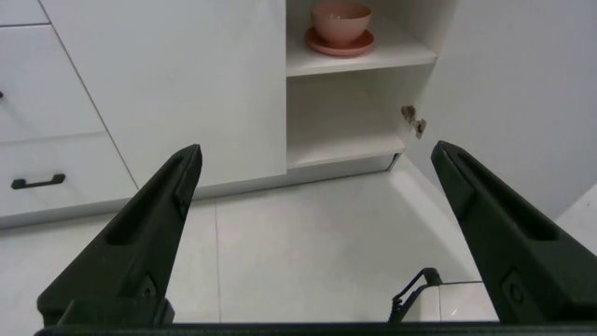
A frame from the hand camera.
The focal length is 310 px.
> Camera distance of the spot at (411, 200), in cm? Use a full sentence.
Measured from the camera, the spot at (411, 200) is 86 cm away.
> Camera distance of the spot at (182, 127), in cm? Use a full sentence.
Measured from the camera, the spot at (182, 127) is 63 cm away.
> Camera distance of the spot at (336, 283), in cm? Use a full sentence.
Measured from the camera, the spot at (336, 283) is 69 cm away.
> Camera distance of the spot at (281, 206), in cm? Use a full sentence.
Measured from the camera, the spot at (281, 206) is 83 cm away.
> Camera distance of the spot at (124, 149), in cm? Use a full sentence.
Measured from the camera, the spot at (124, 149) is 63 cm away.
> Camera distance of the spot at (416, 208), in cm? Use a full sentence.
Measured from the camera, the spot at (416, 208) is 84 cm away.
